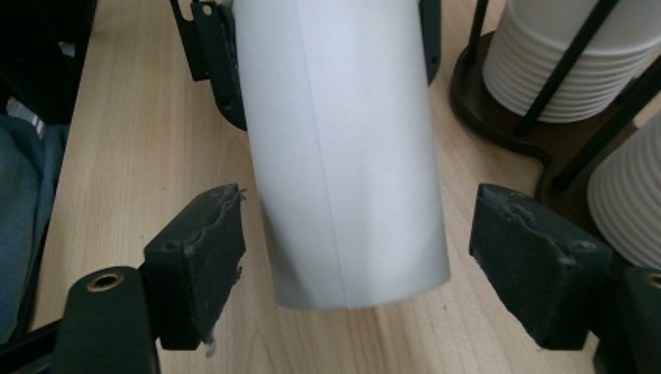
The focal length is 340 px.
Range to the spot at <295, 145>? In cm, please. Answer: 9.1
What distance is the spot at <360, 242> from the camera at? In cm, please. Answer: 9.4
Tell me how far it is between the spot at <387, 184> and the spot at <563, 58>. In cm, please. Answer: 12.3
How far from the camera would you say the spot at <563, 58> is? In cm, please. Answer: 15.1
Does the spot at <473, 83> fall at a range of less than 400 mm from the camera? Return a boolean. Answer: true
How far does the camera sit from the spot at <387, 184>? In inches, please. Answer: 3.6
